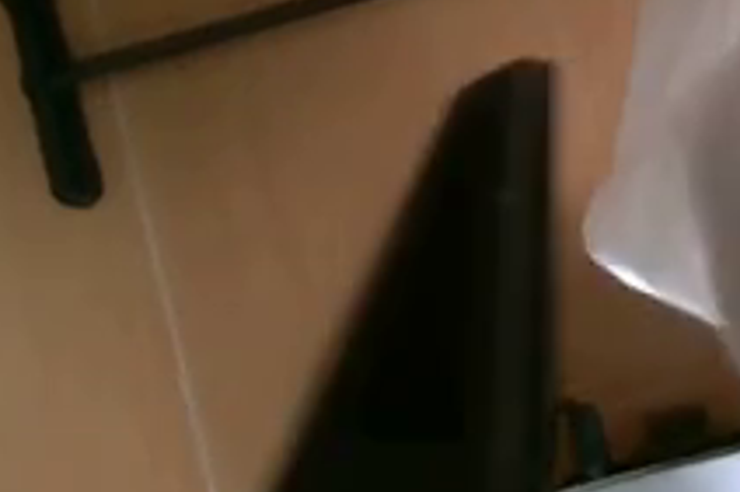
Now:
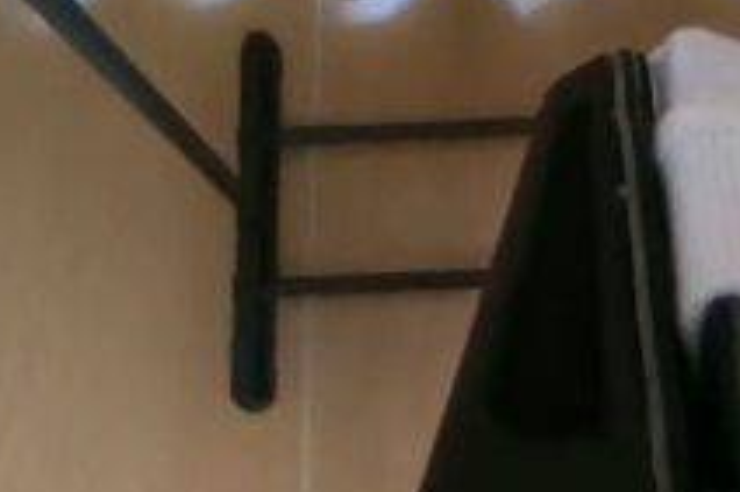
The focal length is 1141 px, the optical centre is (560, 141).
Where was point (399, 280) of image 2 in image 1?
[201, 36]
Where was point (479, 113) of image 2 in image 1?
out of view
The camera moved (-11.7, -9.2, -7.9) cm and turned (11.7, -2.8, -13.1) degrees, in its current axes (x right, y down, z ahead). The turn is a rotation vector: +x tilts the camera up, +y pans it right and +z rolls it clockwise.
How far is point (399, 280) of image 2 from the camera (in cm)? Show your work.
Match in image 1: (201, 36)
Lens distortion: small
With the camera's turn undone = (201, 36) rotated by (-11.7, 2.8, 13.1) degrees = (269, 196)
Disparity in x = 269 - 399 = -130 px
Pixels from centre = 269 - 560 = -291 px
Depth = (focal length * move right - pixels from centre * move ahead) / disparity = (1141 * (-11.7) - (-291) * (-7.9)) / (-130) = (-13349.7 - 2298.9) / (-130) = -15648.6 / (-130) = 120.4 cm
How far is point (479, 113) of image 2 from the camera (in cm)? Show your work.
Match in image 1: out of view, so can't triangulate
Depth by eye ≈ 127.1 cm
